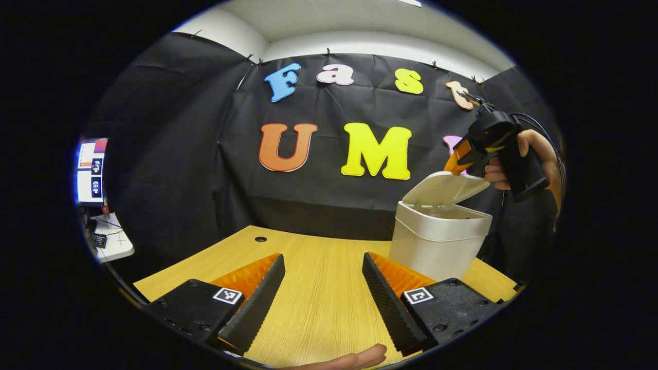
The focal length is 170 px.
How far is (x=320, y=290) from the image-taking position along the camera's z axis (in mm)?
336

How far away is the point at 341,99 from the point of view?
2.311 feet

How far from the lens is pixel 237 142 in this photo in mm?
724

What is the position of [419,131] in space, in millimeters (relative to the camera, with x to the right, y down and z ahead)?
(448, -308, 667)

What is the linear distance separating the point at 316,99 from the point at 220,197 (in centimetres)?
74.3

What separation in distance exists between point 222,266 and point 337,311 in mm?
342

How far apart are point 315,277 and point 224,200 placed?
636 millimetres

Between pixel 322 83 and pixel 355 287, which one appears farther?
pixel 322 83

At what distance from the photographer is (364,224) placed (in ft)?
2.29

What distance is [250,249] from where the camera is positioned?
1.670 feet

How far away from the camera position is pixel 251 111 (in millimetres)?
717

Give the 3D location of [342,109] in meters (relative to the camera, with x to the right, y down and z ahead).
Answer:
(0.073, -0.423, 0.703)

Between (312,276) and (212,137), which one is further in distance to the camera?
(212,137)

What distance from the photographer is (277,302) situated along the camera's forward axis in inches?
10.45

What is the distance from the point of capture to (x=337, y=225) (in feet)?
2.32

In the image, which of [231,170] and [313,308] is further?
[231,170]

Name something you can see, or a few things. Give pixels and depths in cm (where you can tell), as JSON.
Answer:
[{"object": "small white side desk", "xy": [111, 241]}, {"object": "wooden table", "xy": [318, 308], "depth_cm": 26.6}]

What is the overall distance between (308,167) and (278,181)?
0.15 metres
